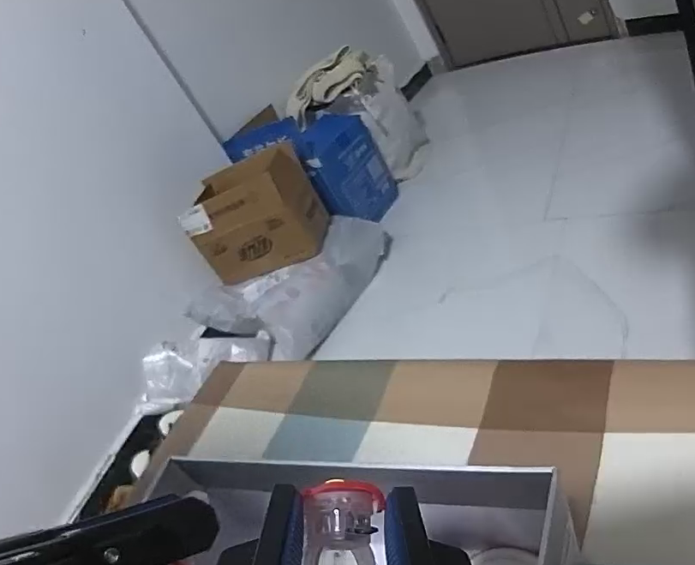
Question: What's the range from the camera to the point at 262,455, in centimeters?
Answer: approx. 29.7 centimeters

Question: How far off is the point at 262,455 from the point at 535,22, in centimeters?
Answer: approx. 232.8 centimeters

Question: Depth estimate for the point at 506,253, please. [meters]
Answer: approx. 1.072 meters

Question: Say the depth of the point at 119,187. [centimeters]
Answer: approx. 110.4 centimeters

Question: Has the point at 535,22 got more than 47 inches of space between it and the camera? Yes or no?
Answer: yes

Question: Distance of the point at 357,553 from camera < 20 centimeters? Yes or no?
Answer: yes

